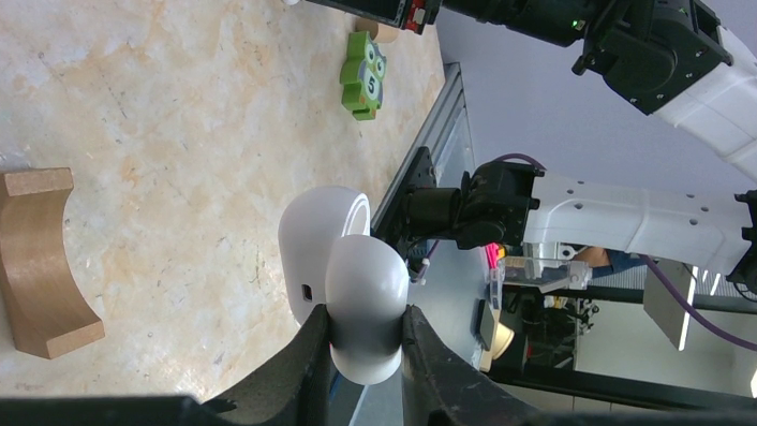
If I'm facing the camera, should I look to my left or right of the curved tan block at pixel <32, 258> to find the green owl?
a) right b) left
b
Always grabbing the rightmost remaining item in view, which of the green owl or the curved tan block at pixel <32, 258> gets picked second?
a) the green owl b) the curved tan block
b
Assuming identical actual sizes, which would cover fewer pixels: the curved tan block at pixel <32, 258> or the green owl?
a) the green owl b) the curved tan block
a
